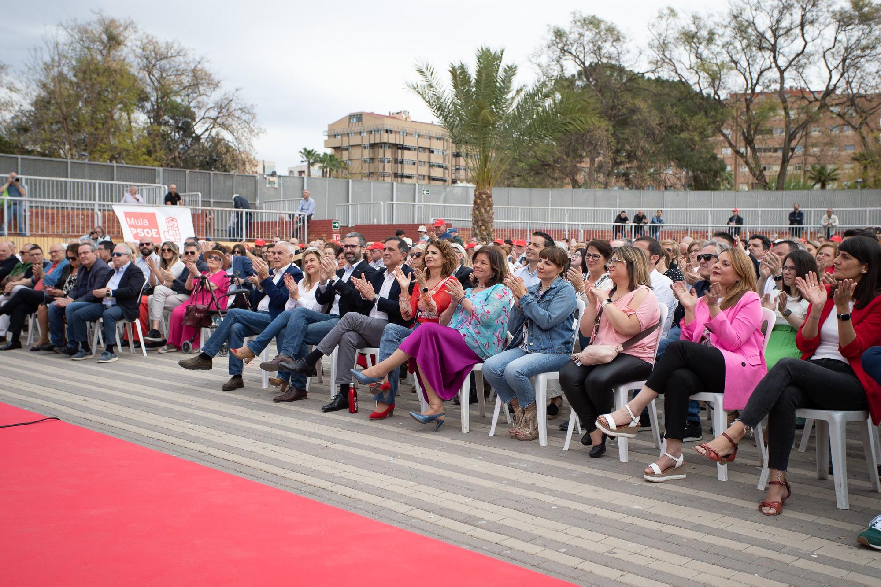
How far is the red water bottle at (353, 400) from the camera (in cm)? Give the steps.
Opposite edges: (352, 383), (352, 414)
Physical size ~ 28.6 cm
Apparent size = 414 - 383 = 31 px
Focal length ~ 760 px
Distance = focal length * physical size / apparent size = 760 * 28.6 / 31 = 701.2 cm
